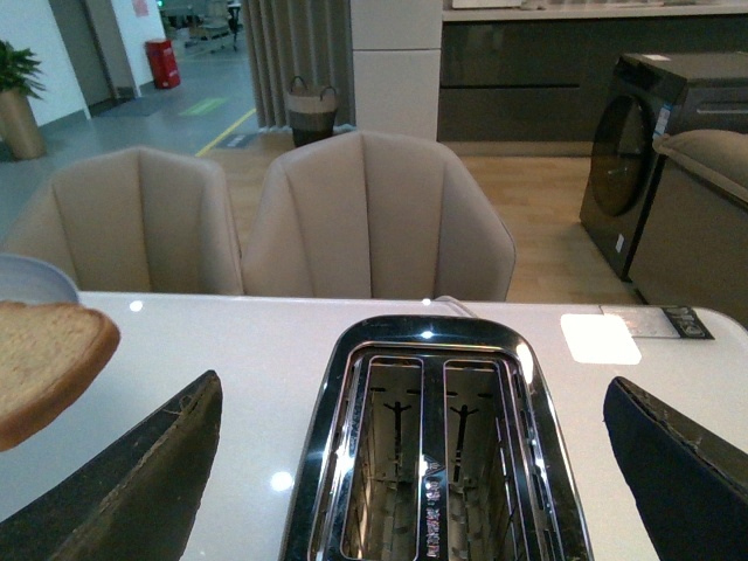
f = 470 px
In the left-right direction, how far is the toaster from the fingers? Answer in a sentence. The side offset from the fingertips to the toaster works out to 29 millimeters to the right.
Along the tool's pointing axis, how far past the tip is the toaster? Answer in a sentence. Along where the gripper points, the separation between its tips and the toaster is 115 millimeters.
In this wrist-cam shot, is the bread right of the fingers? Reply YES or NO. NO.
From the camera, how far is the bread? Answer in a sentence. The camera sees the bread at a depth of 237 millimeters.
